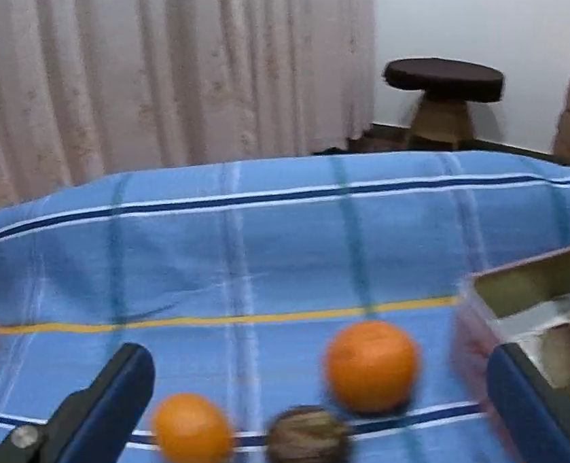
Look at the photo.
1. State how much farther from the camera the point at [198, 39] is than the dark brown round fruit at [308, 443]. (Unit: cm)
97.0 centimeters.
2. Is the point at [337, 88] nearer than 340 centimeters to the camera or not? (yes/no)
Yes.
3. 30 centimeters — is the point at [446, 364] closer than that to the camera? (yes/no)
Yes.
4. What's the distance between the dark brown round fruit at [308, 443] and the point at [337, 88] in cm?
204.8 centimeters.
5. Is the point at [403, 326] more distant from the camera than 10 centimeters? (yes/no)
Yes.
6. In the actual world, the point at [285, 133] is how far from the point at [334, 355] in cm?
160.2 centimeters.
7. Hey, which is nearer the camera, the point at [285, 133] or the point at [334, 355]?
The point at [334, 355].
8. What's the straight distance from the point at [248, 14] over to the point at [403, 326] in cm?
133.7 centimeters.
